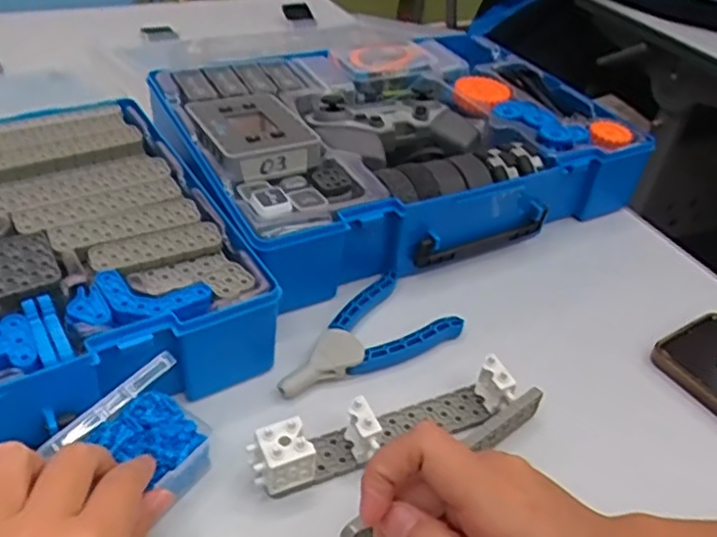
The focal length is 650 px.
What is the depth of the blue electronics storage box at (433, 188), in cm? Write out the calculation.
Edge pixels: (211, 192), (648, 134)
Physical span across the line of sight ≈ 37.5 cm
Apparent span = √((648 − 211)² + (192 − 134)²) = 441 px
Distance = focal length × physical span / apparent span = 650 × 37.5 / 441 = 55.3 cm
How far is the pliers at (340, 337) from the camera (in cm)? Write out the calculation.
Edge pixels: (283, 397), (457, 316)
Physical span across the line of sight ≈ 12.4 cm
Apparent span = √((457 − 283)² + (397 − 316)²) = 192 px
Distance = focal length × physical span / apparent span = 650 × 12.4 / 192 = 42.0 cm
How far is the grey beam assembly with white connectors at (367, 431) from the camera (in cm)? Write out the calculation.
Edge pixels: (252, 467), (515, 380)
Physical span across the line of sight ≈ 15.5 cm
Apparent span = √((515 − 252)² + (467 − 380)²) = 277 px
Distance = focal length × physical span / apparent span = 650 × 15.5 / 277 = 36.4 cm
